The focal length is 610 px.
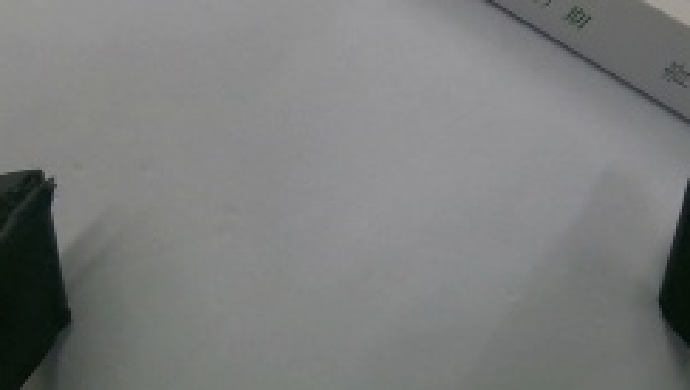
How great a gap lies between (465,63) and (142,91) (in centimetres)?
5.9

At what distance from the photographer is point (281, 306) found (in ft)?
0.31

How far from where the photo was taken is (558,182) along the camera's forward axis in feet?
0.35

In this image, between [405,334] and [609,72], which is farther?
[609,72]

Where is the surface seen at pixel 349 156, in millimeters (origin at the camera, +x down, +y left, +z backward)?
(-7, -1, -106)

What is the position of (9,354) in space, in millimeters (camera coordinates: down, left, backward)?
(19, 39, -69)

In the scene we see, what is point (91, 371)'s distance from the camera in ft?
0.29

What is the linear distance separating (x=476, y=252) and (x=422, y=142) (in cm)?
2.1

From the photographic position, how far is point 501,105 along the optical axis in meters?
0.11

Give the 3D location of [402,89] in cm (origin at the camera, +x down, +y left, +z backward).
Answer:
(-1.9, -1.0, -11.2)

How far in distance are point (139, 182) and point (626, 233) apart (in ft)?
0.27

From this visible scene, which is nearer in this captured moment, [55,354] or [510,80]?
[55,354]

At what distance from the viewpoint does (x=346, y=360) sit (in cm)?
9.2

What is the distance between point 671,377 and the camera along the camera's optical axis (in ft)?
0.31

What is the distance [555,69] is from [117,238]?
8.4cm

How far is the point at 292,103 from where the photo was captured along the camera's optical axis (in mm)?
109

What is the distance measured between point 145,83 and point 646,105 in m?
0.09

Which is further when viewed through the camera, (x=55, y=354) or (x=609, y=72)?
(x=609, y=72)

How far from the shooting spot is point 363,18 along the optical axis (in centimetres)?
11.7

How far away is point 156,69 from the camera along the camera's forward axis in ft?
0.36
